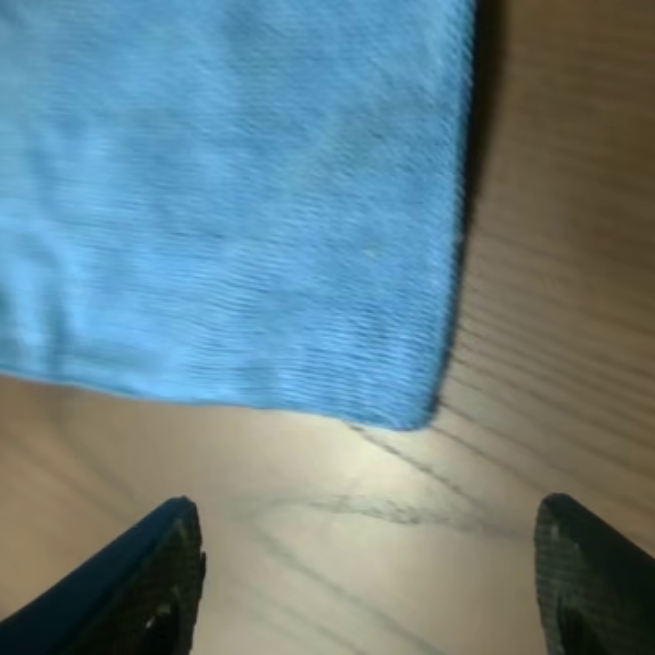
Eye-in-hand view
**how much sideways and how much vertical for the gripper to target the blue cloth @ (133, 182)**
7.7 centimeters to the left / 3.3 centimeters up.

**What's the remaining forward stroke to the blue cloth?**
Around 12.7 centimeters.

